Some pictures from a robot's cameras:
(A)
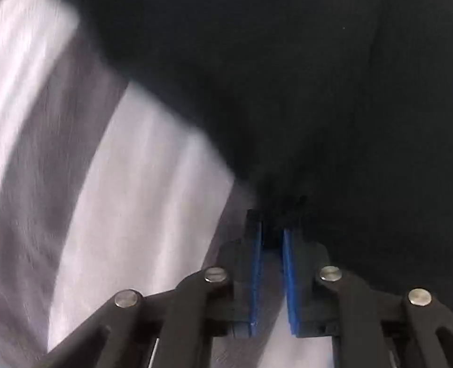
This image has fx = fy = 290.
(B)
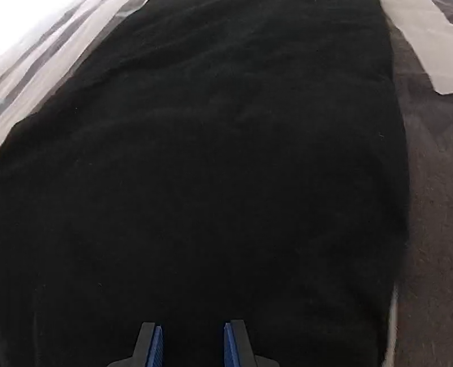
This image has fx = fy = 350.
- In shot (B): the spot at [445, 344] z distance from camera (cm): 10.1
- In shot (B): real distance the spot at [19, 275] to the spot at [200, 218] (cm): 10.4
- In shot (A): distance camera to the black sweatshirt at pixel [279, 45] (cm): 12.3
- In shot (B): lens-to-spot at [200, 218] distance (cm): 15.8
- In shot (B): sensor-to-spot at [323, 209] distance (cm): 14.8
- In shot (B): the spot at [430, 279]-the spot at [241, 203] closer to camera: spot at [430, 279]
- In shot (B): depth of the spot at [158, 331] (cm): 10.9
